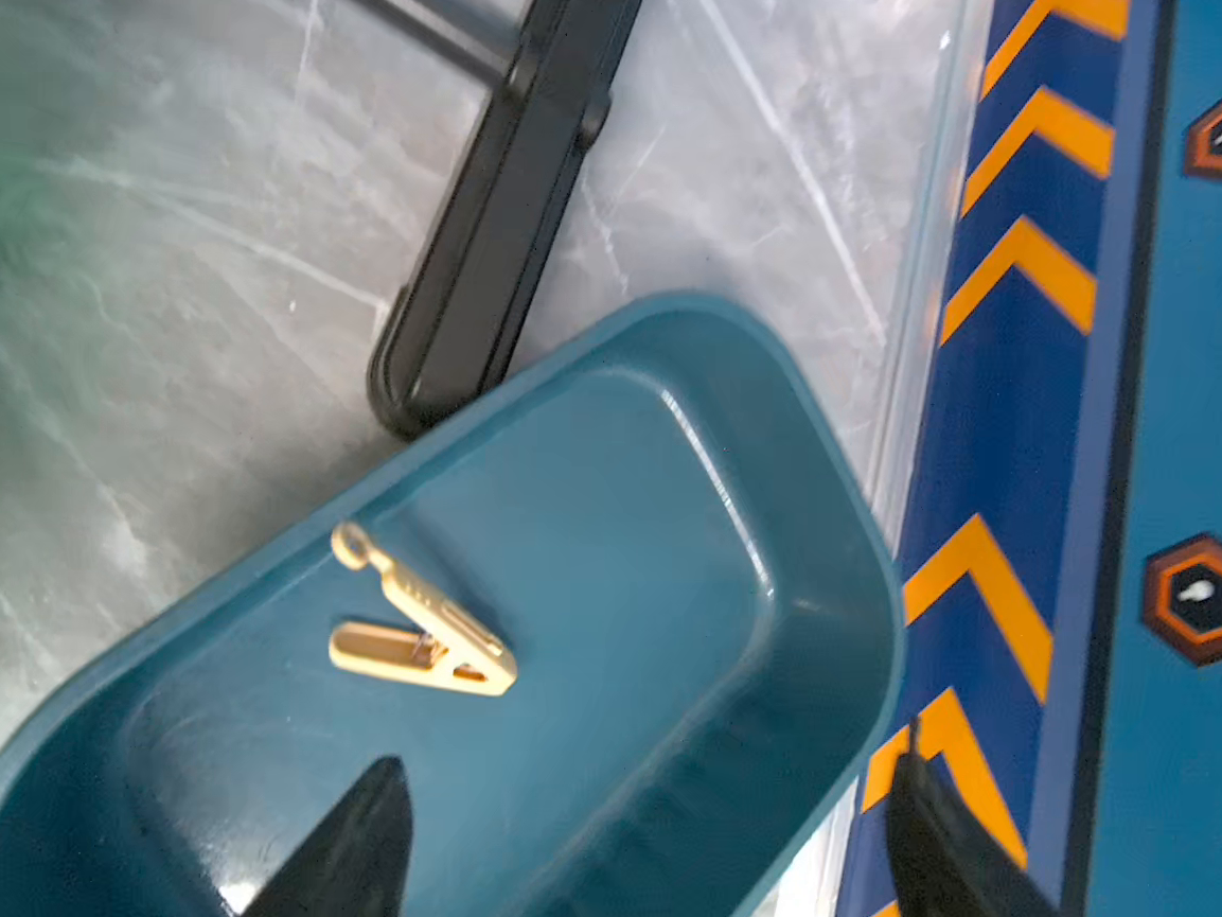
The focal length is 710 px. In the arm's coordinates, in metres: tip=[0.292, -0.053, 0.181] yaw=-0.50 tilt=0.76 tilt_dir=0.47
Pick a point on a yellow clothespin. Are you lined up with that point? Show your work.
Yellow clothespin: at (426, 632)
Going straight down, the gripper lands at: (431, 616)
Error right in the picture ≈ 0.000 m
Error up in the picture ≈ -0.007 m
Picture right, in the arm's axes = (cos(yaw), sin(yaw)) = (cos(-0.50), sin(-0.50)) = (0.878, -0.479)
Picture up, in the arm's axes = (-sin(yaw), cos(yaw)) = (0.479, 0.878)
Move = error right × picture right + error up × picture up = 0.000 × (0.878, -0.479) + (-0.007) × (0.479, 0.878) = (-0.003, -0.006) m
Target = tip + move = (0.292, -0.053) + (-0.003, -0.006) = (0.289, -0.059) m
Length of the move = √((-0.003)² + (-0.006)²) = 0.007 m
Lined up (within 0.02 m)? 0.007 < 0.02, so yes
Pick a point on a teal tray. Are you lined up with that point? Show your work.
Teal tray: at (644, 452)
Going straight down, the gripper lands at: (431, 616)
Error right in the picture ≈ 0.082 m
Error up in the picture ≈ 0.053 m
Picture right, in the arm's axes = (cos(yaw), sin(yaw)) = (cos(-0.50), sin(-0.50)) = (0.878, -0.479)
Picture up, in the arm's axes = (-sin(yaw), cos(yaw)) = (0.479, 0.878)
Move = error right × picture right + error up × picture up = 0.082 × (0.878, -0.479) + 0.053 × (0.479, 0.878) = (0.097, 0.007) m
Target = tip + move = (0.292, -0.053) + (0.097, 0.007) = (0.389, -0.046) m
Length of the move = √(0.097² + 0.007²) = 0.097 m
Lined up (within 0.02 m)? 0.097 ≥ 0.02, so no
